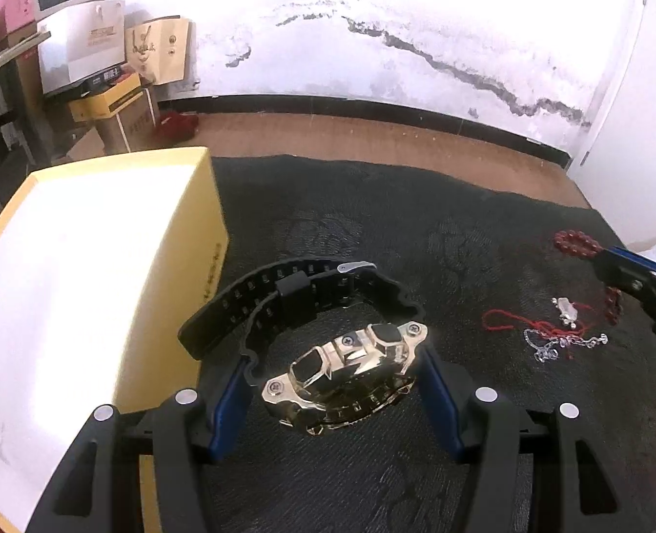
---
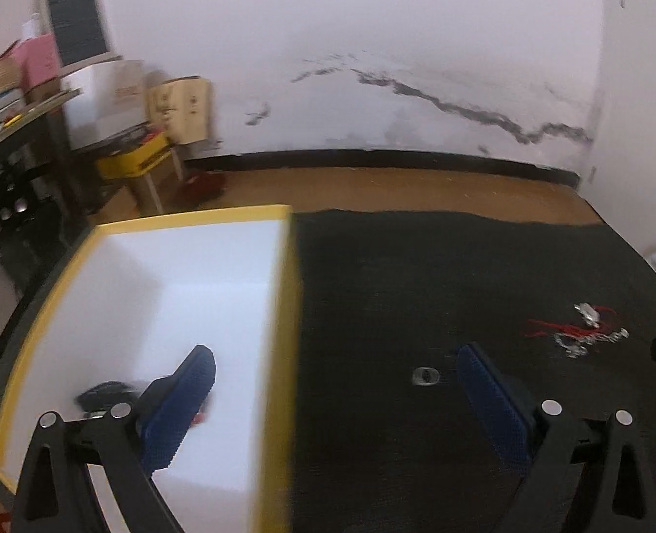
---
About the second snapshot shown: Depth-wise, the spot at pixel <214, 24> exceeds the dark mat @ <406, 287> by 69 centimetres.
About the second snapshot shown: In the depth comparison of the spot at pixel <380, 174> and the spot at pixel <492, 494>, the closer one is the spot at pixel <492, 494>.
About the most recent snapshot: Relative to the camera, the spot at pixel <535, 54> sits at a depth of 98 centimetres.
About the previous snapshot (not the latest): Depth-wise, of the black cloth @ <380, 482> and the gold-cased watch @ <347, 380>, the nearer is the gold-cased watch.
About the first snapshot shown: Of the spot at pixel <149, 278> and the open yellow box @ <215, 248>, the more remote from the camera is the open yellow box @ <215, 248>.
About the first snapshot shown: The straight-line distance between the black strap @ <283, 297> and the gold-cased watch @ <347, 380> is 4 centimetres.
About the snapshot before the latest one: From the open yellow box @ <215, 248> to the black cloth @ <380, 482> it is 23 centimetres.
